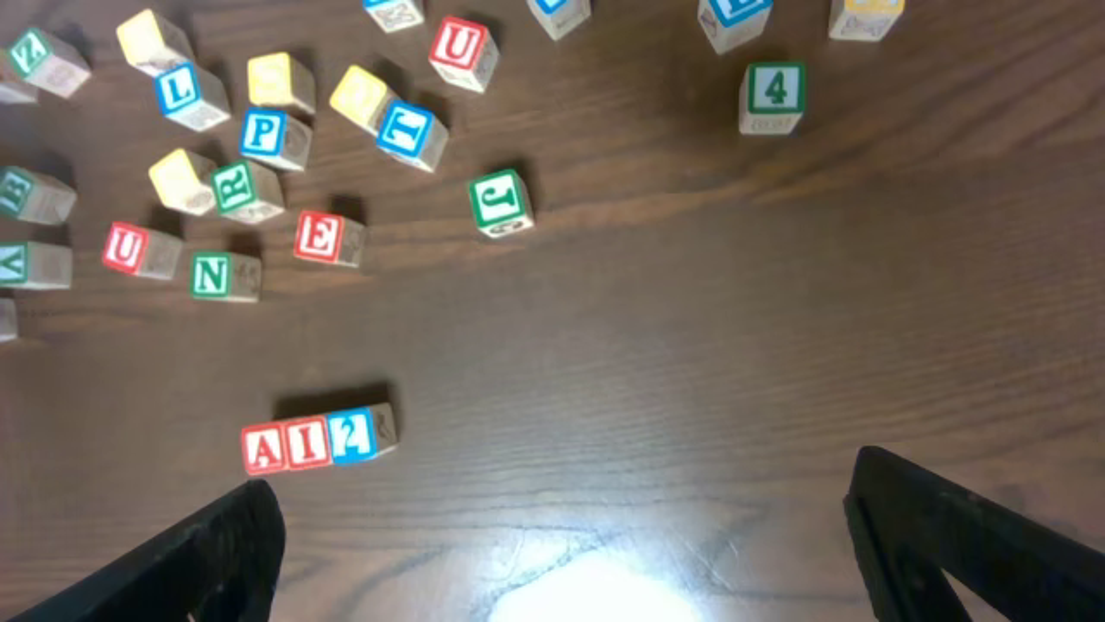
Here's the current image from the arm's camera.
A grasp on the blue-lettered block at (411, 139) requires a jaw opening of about 41 mm.
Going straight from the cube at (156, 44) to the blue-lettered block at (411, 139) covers 204 mm.
